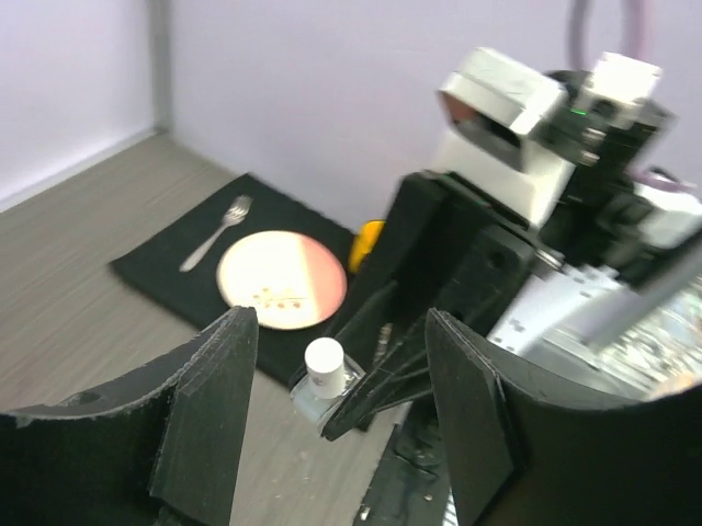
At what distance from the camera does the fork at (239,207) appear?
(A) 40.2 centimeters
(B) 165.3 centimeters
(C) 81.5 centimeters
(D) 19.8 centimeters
(C) 81.5 centimeters

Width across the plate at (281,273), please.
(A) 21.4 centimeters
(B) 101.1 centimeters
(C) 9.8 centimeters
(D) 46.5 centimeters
(A) 21.4 centimeters

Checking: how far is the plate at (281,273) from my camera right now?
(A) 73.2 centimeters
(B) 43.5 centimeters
(A) 73.2 centimeters

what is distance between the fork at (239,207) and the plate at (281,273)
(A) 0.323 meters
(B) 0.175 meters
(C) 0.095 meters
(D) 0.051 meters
(B) 0.175 meters

